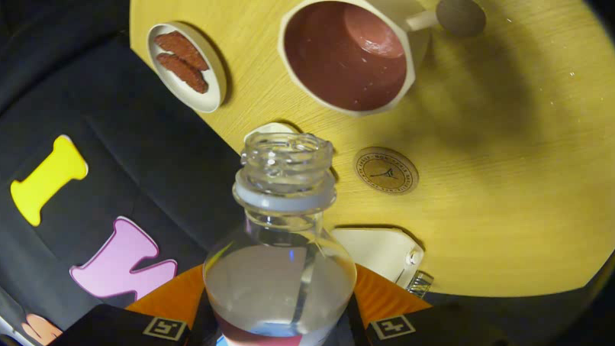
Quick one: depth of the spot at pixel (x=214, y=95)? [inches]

15.9

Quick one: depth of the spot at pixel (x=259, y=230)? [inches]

3.4

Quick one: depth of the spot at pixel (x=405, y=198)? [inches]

14.7

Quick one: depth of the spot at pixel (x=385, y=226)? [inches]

19.5

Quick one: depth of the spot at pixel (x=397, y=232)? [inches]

15.5

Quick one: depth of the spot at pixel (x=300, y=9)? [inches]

4.1

